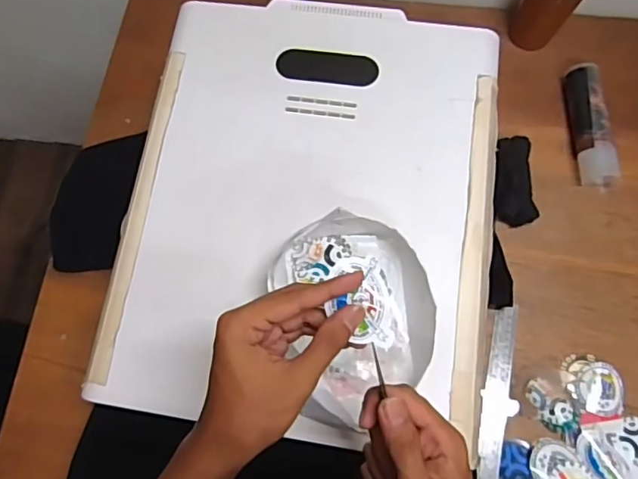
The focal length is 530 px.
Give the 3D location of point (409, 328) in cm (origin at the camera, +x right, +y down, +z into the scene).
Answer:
(9.0, 9.1, 55.1)

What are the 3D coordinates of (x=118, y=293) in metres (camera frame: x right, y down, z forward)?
(-0.218, 0.059, 0.555)

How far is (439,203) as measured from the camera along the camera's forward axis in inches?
23.29

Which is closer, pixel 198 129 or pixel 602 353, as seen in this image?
pixel 198 129

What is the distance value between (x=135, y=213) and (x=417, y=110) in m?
0.35

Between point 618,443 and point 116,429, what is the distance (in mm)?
612

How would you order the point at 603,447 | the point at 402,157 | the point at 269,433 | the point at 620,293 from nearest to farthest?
the point at 269,433
the point at 402,157
the point at 603,447
the point at 620,293

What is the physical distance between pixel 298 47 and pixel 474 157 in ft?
0.82

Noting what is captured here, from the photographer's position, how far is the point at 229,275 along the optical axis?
0.56 metres

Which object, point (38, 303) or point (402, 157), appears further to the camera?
point (38, 303)

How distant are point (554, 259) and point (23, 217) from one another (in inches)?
59.97

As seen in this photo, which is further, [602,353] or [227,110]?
[602,353]

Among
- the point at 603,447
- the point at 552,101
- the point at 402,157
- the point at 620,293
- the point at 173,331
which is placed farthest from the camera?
the point at 552,101

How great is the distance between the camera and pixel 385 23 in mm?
663

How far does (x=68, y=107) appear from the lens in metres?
1.77

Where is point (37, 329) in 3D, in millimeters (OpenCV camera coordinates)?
(-388, 124, 694)

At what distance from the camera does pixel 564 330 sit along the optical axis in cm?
73.0

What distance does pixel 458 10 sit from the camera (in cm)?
88.1

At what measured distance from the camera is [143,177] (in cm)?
60.2

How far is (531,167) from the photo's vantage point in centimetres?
79.5

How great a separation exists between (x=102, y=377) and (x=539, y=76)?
2.495ft

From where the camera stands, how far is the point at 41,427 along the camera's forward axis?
67.0cm

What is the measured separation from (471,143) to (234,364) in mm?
405
